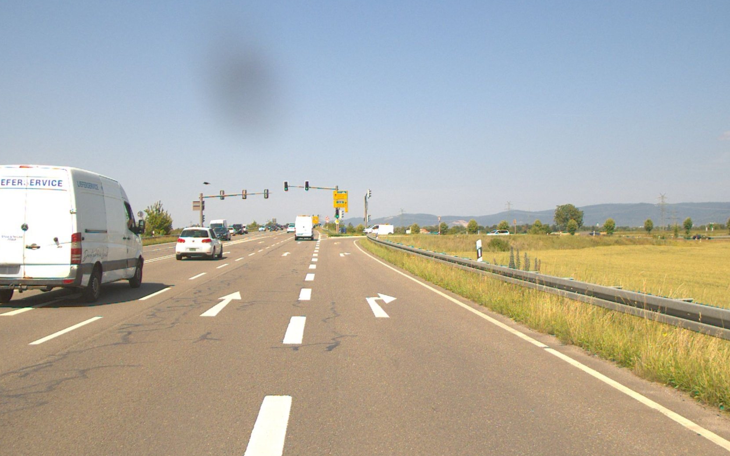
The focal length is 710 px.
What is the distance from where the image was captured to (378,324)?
11542 millimetres

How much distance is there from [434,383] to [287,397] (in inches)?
61.2

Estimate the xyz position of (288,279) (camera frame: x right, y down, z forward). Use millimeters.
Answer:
(-2339, 1505, 21719)

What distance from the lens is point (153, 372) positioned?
7670 millimetres

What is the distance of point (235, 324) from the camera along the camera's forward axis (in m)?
11.4

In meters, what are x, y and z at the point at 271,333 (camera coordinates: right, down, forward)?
(-1.40, 1.49, 10.53)

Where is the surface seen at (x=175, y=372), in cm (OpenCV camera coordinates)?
(-203, 148, 762)

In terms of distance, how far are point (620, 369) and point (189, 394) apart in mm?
4746

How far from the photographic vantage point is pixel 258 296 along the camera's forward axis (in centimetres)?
1617

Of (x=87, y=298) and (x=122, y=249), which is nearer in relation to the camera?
(x=87, y=298)

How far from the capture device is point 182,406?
6.28 m

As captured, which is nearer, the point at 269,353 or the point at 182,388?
the point at 182,388

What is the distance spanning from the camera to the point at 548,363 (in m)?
8.31

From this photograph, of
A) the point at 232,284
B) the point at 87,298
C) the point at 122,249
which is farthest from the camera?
the point at 232,284

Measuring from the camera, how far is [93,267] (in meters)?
14.3

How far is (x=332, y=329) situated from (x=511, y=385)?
172 inches

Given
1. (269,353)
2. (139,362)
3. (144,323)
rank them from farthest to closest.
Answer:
(144,323) > (269,353) > (139,362)

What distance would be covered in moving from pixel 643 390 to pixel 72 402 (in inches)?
210

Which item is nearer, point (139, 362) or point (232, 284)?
point (139, 362)

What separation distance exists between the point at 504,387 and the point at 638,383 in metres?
1.41

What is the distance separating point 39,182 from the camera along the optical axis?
12.8 metres

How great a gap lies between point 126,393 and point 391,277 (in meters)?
16.8

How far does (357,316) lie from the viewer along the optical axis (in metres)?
12.7
